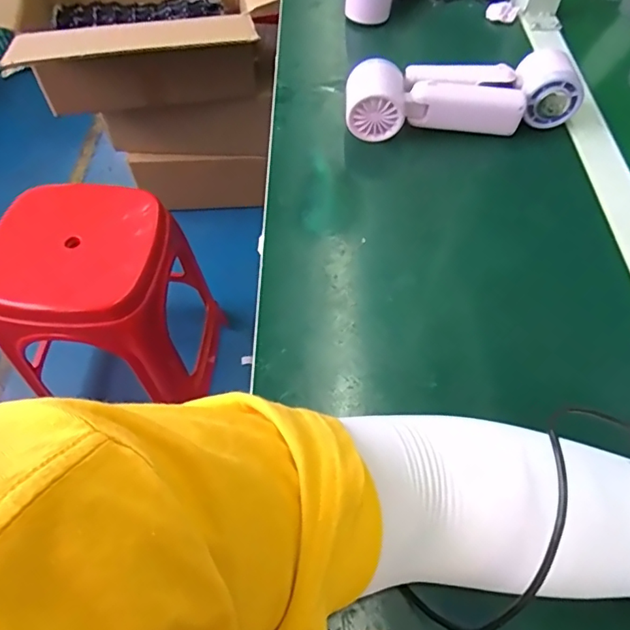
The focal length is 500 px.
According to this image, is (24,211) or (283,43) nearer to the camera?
(283,43)

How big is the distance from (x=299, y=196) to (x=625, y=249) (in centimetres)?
28.1

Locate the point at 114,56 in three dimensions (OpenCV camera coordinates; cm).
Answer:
(-36.6, -47.2, 90.5)

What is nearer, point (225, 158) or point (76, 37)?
point (76, 37)

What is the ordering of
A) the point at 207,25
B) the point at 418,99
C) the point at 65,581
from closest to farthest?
1. the point at 65,581
2. the point at 418,99
3. the point at 207,25

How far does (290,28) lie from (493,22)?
250 millimetres

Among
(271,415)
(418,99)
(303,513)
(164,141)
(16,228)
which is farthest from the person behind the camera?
(164,141)

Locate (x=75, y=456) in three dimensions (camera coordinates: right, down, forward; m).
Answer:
(-0.069, 0.041, 0.144)

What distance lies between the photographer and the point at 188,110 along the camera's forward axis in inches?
46.54

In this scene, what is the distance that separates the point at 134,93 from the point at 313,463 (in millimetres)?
1102

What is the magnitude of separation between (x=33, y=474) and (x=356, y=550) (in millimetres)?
130

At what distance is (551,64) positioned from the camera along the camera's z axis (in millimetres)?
475

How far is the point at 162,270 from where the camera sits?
2.792 feet

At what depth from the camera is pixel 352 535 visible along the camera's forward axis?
0.204 metres

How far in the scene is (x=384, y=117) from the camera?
468 millimetres

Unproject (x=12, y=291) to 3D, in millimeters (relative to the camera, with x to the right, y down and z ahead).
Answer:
(-484, -38, 796)

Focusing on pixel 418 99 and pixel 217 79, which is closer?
pixel 418 99

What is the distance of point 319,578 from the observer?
0.631 feet

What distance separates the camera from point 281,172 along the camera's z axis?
471 mm

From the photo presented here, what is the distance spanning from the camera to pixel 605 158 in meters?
0.488

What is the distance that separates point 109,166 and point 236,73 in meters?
0.707

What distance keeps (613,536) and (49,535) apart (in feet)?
0.807

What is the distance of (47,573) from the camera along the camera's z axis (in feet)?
0.414
